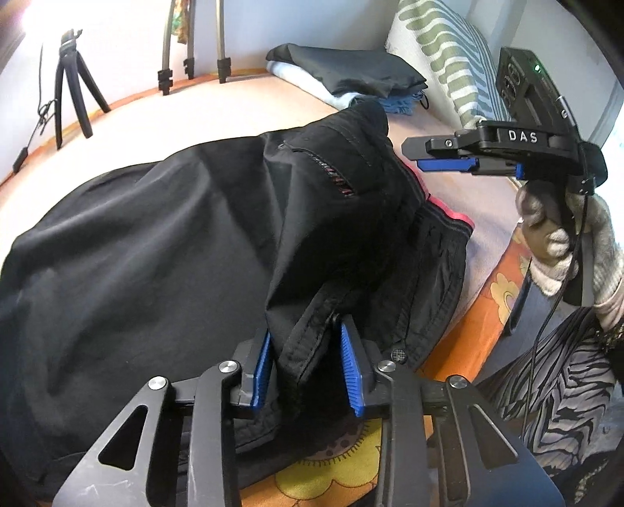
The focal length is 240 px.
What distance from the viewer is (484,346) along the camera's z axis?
0.547 ft

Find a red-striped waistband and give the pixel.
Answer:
(449, 213)

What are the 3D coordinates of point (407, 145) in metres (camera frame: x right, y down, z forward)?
(0.093, -0.112, 0.198)

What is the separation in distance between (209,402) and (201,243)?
12.1 cm

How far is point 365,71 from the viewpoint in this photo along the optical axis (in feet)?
0.963

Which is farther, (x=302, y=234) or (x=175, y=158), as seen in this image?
(x=175, y=158)

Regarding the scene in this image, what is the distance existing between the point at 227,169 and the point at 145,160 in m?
0.105

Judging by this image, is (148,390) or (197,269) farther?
(197,269)

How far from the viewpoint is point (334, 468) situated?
10.3 centimetres

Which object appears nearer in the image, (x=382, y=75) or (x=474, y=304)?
(x=474, y=304)

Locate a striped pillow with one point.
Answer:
[441, 51]

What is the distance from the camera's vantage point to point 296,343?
0.109 m

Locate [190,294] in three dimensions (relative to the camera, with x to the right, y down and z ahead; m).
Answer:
(-0.075, 0.019, 0.143)

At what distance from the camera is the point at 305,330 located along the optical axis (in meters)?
0.113

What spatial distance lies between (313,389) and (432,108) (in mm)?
605

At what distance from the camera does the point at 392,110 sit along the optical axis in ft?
1.191

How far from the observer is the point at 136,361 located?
0.373 feet

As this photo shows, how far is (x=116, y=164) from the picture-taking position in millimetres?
187

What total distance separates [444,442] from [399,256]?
0.142 metres
